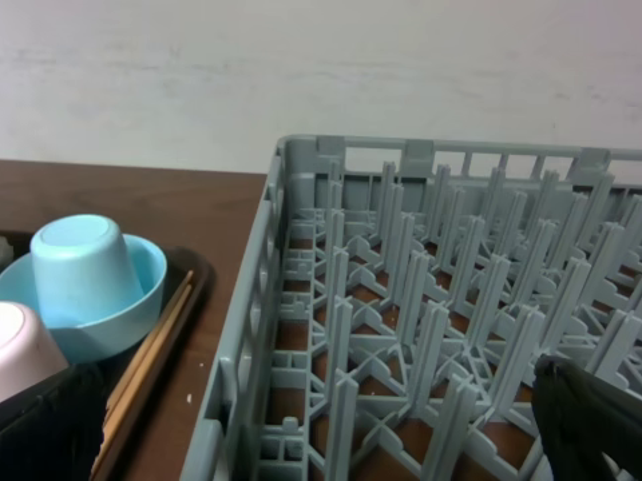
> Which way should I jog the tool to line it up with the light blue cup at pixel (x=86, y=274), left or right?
Left.
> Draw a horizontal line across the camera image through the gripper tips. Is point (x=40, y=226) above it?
Yes.
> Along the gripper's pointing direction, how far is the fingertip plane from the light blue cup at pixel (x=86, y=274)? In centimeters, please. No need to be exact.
Approx. 17 centimeters.
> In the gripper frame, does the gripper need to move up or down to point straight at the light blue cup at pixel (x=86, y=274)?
Down.
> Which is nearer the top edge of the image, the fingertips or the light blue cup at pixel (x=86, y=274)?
The light blue cup at pixel (x=86, y=274).
